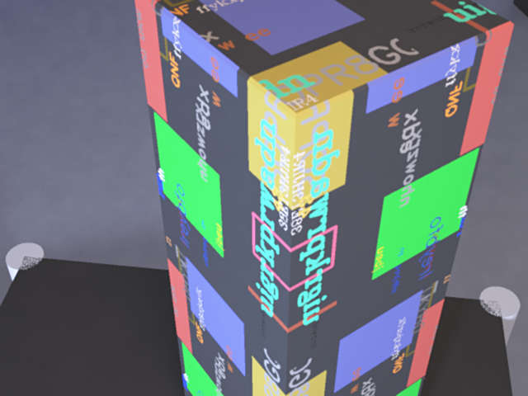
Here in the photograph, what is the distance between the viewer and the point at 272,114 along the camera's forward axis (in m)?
0.160

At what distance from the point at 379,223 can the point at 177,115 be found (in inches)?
2.42

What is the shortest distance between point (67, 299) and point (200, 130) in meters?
0.214

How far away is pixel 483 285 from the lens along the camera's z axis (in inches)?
70.98

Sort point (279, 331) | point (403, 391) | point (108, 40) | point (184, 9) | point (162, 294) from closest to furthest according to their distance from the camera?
point (184, 9), point (279, 331), point (403, 391), point (162, 294), point (108, 40)

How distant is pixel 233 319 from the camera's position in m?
0.232

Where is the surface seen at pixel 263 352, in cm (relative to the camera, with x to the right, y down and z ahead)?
(0.0, 4.6, 22.2)

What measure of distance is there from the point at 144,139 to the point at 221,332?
2009 millimetres

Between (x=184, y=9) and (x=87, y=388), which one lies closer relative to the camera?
(x=184, y=9)

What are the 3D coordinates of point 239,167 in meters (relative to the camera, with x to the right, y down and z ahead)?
(-0.006, -0.007, 0.184)

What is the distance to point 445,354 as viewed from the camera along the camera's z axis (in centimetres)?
35.6

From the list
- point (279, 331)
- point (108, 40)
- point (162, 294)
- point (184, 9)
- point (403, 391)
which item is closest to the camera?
point (184, 9)

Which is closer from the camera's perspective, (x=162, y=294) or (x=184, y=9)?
(x=184, y=9)

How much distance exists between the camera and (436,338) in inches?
14.28

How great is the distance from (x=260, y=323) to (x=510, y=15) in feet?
9.163

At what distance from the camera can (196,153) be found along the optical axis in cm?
20.3

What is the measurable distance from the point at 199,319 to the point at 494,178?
1946 mm

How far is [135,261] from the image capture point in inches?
73.19

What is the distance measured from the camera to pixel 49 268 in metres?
0.396

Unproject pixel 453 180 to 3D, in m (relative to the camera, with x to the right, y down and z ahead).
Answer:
(0.052, -0.005, 0.207)

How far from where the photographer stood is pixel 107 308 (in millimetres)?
376

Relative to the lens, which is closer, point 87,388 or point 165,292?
point 87,388

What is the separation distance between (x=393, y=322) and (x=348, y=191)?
7.3cm
